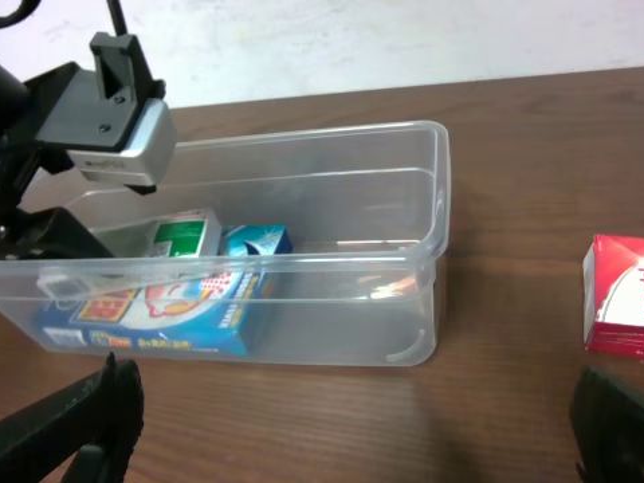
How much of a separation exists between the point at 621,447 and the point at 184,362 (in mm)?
274

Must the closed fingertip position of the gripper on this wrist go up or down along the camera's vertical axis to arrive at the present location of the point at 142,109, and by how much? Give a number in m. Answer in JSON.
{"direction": "up", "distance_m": 0.102}

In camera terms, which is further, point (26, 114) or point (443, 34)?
point (443, 34)

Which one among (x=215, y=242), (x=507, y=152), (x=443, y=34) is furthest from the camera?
(x=443, y=34)

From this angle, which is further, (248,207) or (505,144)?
(505,144)

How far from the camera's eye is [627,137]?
0.372 metres

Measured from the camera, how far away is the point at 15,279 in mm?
275

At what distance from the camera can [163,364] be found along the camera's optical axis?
305 mm

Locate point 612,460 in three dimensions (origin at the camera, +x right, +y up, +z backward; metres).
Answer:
(0.054, -0.041, -0.077)

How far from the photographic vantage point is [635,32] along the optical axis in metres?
0.444

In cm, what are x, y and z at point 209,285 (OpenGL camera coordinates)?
(-6.3, -2.5, -25.3)

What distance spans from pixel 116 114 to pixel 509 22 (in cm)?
44.5

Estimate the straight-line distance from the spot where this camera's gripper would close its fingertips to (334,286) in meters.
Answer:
0.119

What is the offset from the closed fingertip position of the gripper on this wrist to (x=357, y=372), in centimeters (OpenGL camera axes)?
(1.4, -4.4, -16.6)

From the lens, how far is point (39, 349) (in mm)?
348

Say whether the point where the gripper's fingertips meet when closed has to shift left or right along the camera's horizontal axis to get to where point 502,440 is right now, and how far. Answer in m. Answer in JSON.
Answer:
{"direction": "right", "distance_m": 0.083}

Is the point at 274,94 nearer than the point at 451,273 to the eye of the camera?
No

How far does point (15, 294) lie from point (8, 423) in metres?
0.259

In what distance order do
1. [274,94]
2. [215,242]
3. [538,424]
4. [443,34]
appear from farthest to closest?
[274,94]
[443,34]
[215,242]
[538,424]

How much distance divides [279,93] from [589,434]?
1.992ft

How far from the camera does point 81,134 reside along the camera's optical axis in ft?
0.736

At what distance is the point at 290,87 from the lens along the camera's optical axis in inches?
24.23

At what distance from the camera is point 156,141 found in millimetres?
230

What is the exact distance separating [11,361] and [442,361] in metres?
0.319

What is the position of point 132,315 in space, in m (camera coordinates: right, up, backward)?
(-0.120, -0.047, -0.286)

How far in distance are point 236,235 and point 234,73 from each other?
0.376 metres

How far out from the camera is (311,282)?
0.217 meters
